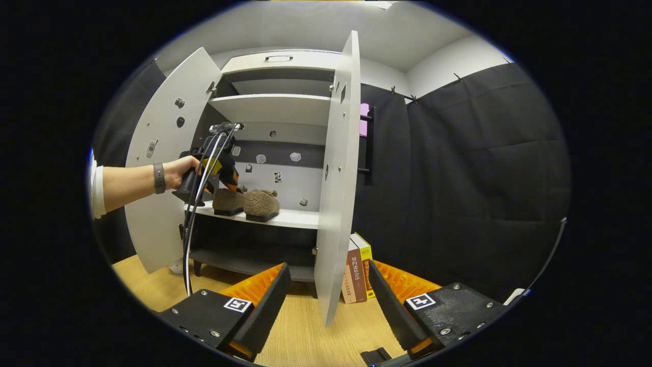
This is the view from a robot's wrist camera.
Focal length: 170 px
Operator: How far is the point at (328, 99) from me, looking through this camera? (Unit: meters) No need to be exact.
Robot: 0.47
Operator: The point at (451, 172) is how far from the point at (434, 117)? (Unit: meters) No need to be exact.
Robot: 0.43
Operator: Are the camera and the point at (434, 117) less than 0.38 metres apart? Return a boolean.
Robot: False
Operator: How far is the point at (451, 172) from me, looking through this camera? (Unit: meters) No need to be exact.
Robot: 0.70
